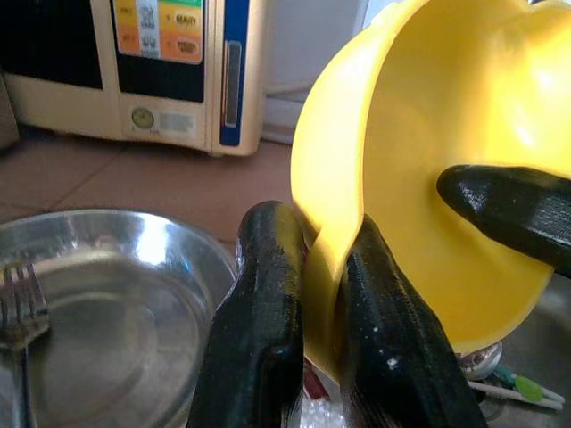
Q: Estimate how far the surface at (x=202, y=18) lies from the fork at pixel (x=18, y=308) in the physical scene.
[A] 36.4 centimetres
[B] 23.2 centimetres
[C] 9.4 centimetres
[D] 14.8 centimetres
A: [B] 23.2 centimetres
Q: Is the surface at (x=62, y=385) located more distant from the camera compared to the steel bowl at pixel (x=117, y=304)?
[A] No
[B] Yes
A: [A] No
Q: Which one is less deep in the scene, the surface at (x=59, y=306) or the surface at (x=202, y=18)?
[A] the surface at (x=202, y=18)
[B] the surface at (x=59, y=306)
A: [B] the surface at (x=59, y=306)
